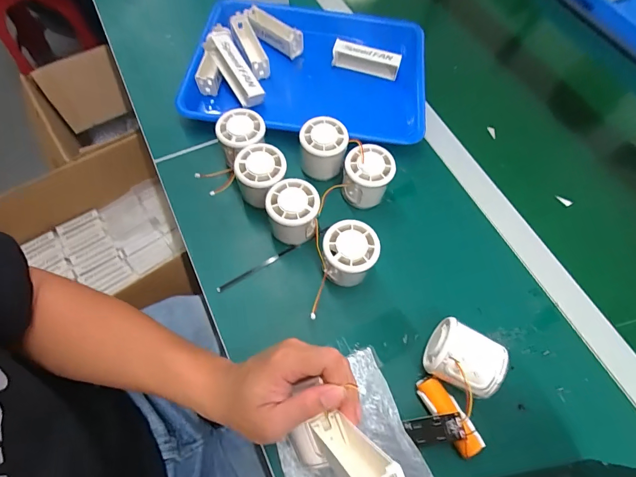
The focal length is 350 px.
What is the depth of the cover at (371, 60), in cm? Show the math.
Edges: (332, 51), (399, 69)
True size ≈ 10.4 cm
Apparent size = sqrt((399 - 332)^2 + (69 - 51)^2) = 69 px
Depth = focal length * true size / apparent size = 350 * 10.4 / 69 = 52.8 cm
